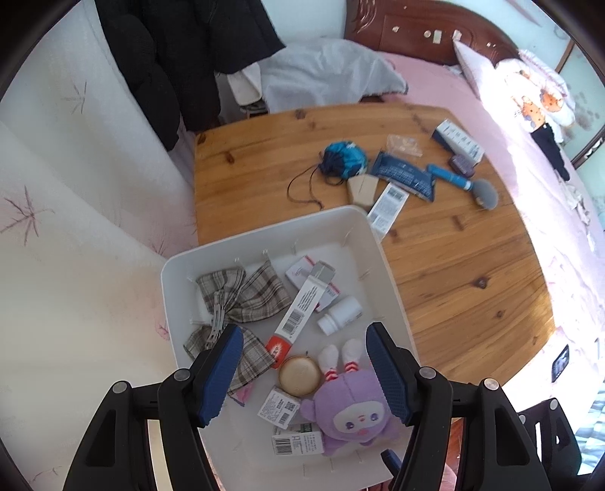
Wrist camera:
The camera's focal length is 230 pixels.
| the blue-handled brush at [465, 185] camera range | 39.6 centimeters |
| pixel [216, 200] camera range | 37.9 centimeters |
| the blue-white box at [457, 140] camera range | 41.5 centimeters |
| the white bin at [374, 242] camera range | 28.6 centimeters |
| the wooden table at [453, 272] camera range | 36.2 centimeters |
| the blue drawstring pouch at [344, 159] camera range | 37.0 centimeters |
